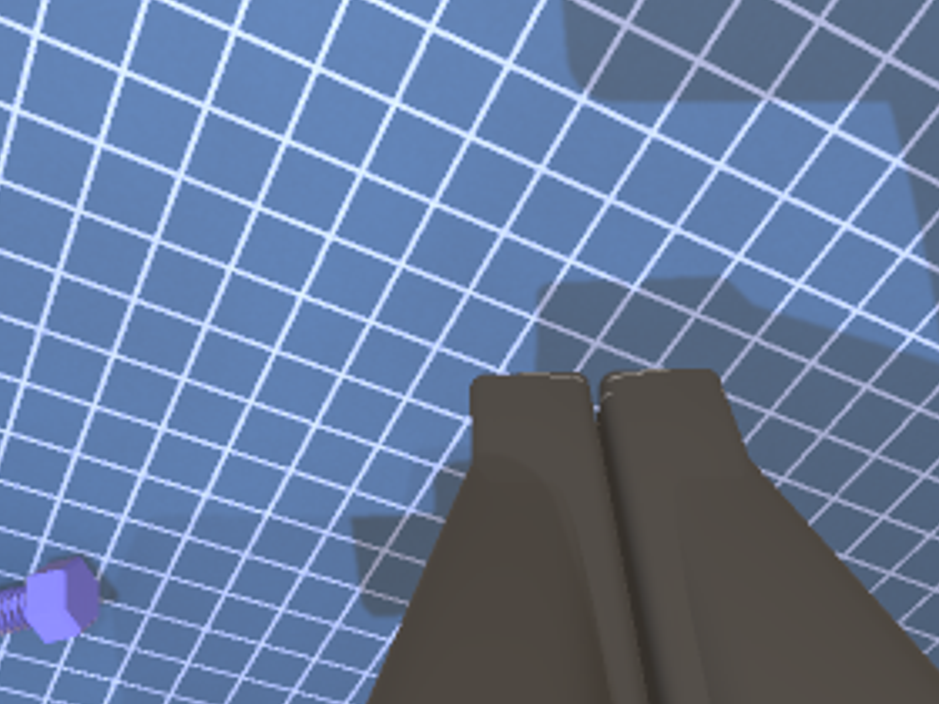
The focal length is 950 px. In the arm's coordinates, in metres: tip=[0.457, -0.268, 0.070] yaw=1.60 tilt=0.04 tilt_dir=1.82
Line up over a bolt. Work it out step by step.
Bolt: pixel (38, 605)
Where the gripper would land: (551, 266)
Error right in the image: about -0.067 m
Error up in the image: about -0.043 m
Image right, in the arm's axes = (cos(yaw), sin(yaw)) = (cos(1.60), sin(1.60)) = (-0.029, 1.000)
Image up, in the arm's axes = (-sin(yaw), cos(yaw)) = (-1.000, -0.029)
Move = error right * image right + error up * image up = -0.067 * (-0.029, 1.000) + (-0.043) * (-1.000, -0.029) = (0.045, -0.066) m
New position = tip + move = (0.457, -0.268) + (0.045, -0.066) = (0.502, -0.334) m
Distance to move = sqrt(0.045^2 + (-0.066)^2) = 0.080 m
Lined up before the move (within 0.02 m)? 0.080 >= 0.02, so no
